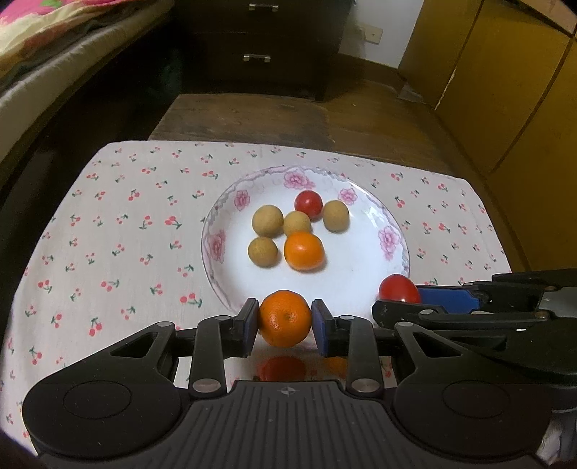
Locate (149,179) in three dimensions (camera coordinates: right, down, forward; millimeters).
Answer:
(-164, -77, 285)

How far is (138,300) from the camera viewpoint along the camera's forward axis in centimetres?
20.6

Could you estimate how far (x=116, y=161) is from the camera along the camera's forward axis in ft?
0.964

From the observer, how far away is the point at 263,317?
14.6 cm

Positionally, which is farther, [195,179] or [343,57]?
[343,57]

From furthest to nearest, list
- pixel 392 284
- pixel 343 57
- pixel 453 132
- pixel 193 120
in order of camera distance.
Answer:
pixel 343 57 → pixel 453 132 → pixel 193 120 → pixel 392 284

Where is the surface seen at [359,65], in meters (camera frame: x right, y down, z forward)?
(0.364, -0.906, 1.124)

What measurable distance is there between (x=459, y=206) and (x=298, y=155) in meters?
0.245

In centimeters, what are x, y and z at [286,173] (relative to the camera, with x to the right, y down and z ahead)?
(-0.1, -7.4, 27.6)

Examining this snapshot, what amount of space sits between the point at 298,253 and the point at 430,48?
1221 millimetres

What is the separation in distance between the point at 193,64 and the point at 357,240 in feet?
2.930

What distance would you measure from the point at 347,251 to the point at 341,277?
30mm

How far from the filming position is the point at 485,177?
0.687 meters

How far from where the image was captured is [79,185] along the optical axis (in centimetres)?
25.9

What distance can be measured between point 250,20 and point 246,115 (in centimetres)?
57.9

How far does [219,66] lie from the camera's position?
2.570 feet

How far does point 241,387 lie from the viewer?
6.0 cm

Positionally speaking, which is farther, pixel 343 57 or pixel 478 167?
pixel 343 57

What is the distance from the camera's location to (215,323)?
0.101m

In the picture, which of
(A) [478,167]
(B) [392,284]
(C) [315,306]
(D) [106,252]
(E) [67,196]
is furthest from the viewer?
(A) [478,167]

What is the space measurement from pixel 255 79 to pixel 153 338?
38.96 inches

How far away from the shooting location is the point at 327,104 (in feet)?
3.128
